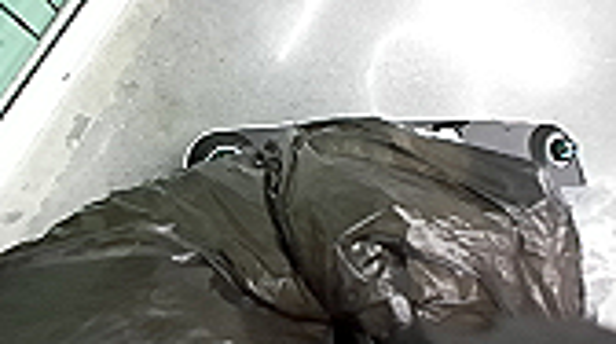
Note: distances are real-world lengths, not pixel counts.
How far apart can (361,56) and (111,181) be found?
63.8 centimetres

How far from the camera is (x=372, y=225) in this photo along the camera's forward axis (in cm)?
11.8

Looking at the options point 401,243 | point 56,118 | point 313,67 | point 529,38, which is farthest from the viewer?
point 529,38

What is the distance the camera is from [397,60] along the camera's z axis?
0.860 m

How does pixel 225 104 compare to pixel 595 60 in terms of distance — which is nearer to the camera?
pixel 225 104

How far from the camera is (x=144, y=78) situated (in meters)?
0.705

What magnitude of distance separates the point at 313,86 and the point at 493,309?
0.724m

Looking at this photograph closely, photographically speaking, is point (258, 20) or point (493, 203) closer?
point (493, 203)

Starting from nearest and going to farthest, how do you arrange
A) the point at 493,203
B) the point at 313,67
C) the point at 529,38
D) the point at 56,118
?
the point at 493,203 → the point at 56,118 → the point at 313,67 → the point at 529,38

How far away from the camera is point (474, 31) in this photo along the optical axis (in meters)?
0.921

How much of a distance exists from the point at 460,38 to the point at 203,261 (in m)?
0.993

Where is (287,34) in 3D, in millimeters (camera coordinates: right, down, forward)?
(-48, -328, 792)

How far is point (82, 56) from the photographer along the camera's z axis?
674mm

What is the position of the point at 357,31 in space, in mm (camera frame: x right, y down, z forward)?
(125, -357, 840)

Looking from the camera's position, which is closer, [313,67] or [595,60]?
[313,67]

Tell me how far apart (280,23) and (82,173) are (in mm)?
543

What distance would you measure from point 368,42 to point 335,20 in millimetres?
99

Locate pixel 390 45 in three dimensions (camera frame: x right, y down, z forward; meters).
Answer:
(0.213, -0.327, 0.858)

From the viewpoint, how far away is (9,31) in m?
0.625

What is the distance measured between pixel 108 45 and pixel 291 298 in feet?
2.536

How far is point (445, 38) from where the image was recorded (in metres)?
0.898

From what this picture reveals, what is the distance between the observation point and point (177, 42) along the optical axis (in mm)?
728

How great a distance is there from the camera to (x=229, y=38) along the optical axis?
2.481ft
